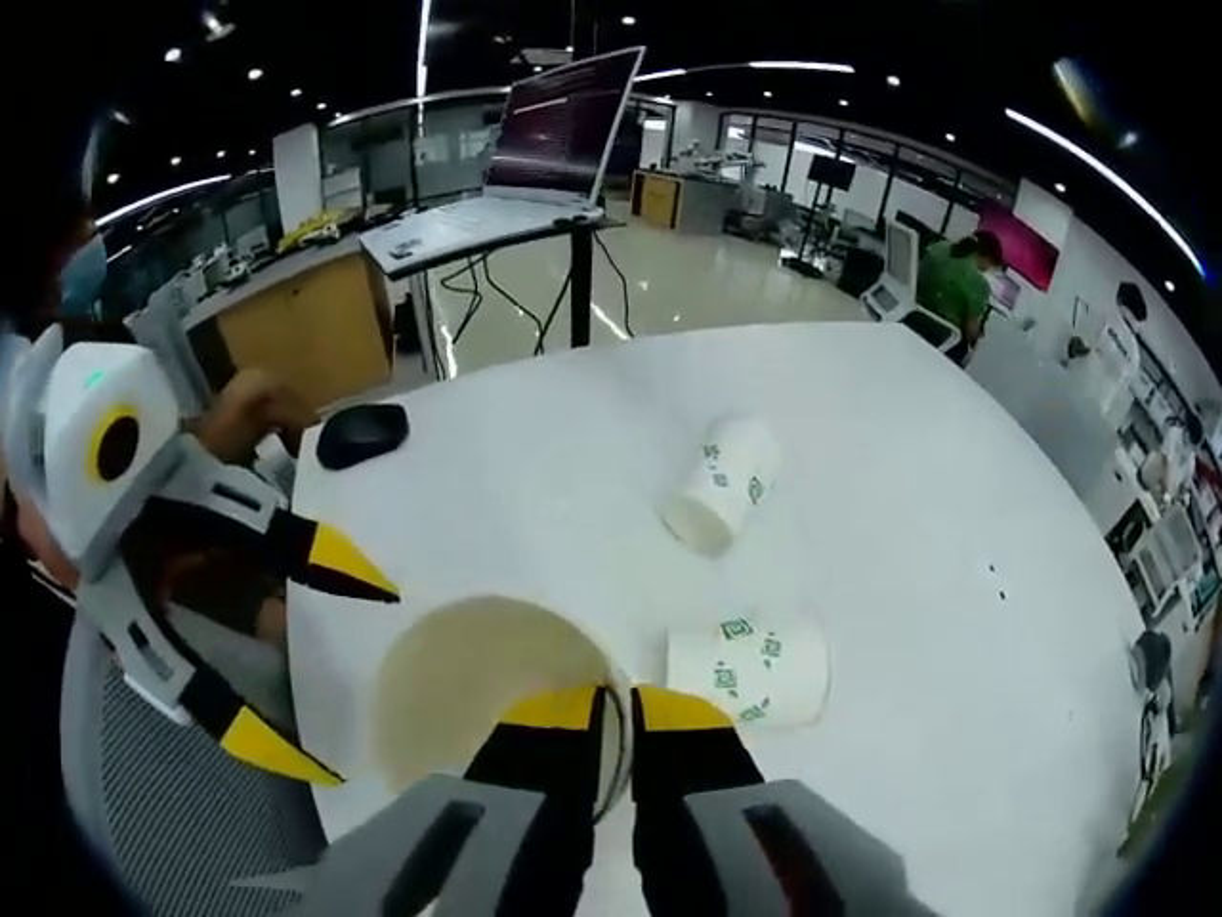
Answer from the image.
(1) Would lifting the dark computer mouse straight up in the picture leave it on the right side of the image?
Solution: no
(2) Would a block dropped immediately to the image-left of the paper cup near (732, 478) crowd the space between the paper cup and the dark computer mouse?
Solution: yes
